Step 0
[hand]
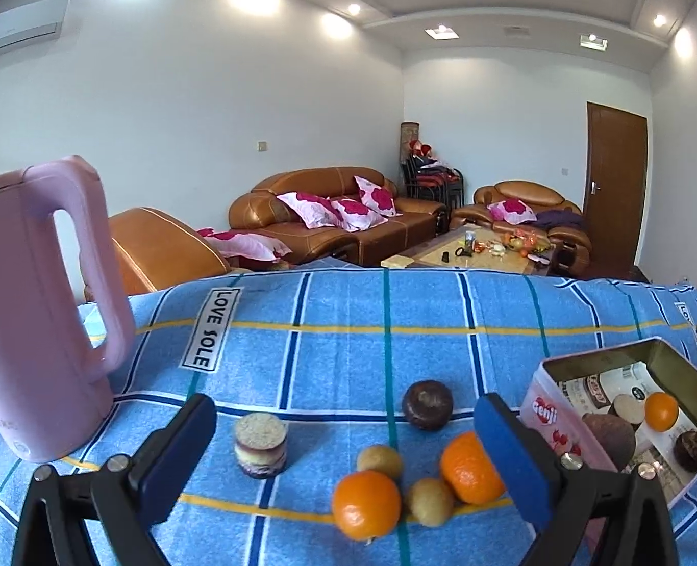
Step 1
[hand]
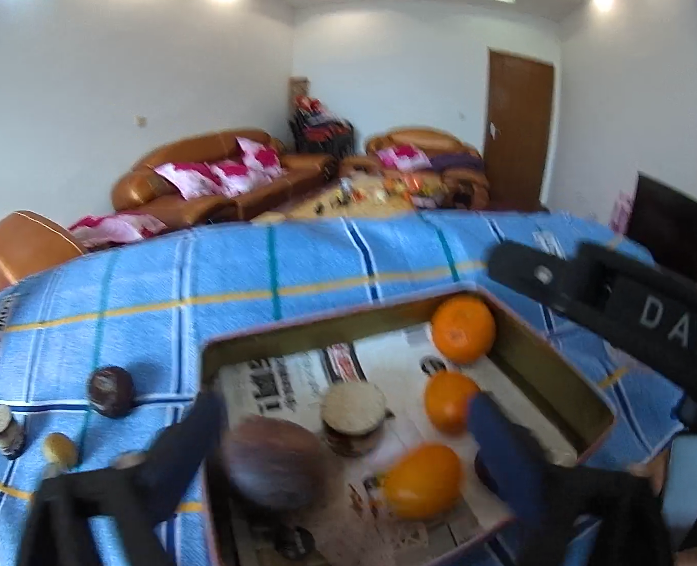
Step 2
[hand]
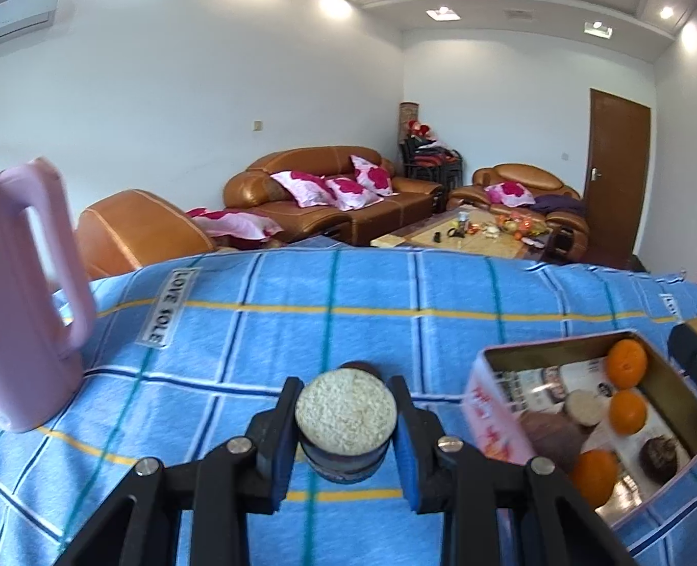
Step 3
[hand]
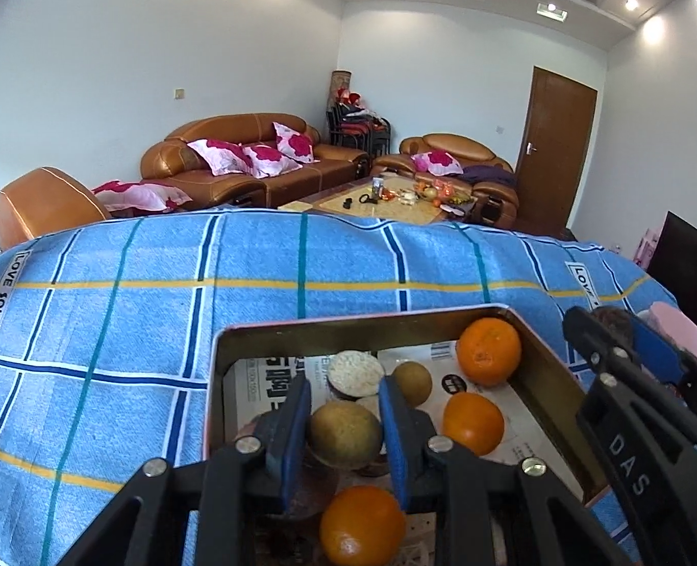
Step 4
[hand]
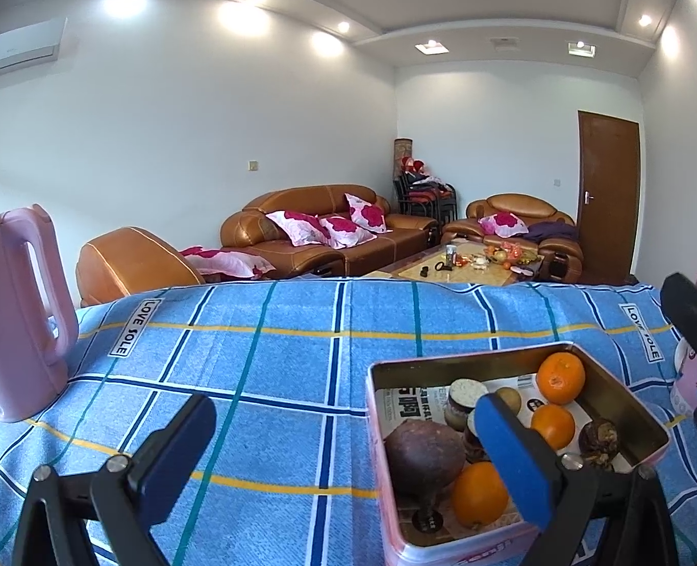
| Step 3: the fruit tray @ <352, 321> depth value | 7 inches. |
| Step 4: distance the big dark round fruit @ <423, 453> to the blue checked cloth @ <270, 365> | 7 inches. |
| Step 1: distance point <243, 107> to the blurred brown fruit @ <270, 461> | 145 inches. |
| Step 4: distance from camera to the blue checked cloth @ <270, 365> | 11 inches. |
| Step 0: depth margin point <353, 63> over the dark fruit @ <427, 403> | 111 inches. |
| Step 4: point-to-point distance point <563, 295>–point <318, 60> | 140 inches. |
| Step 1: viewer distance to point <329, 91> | 144 inches. |
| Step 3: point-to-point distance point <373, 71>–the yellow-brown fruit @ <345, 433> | 177 inches. |
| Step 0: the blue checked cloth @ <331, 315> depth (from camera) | 11 inches. |
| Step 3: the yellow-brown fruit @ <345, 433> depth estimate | 4 inches. |
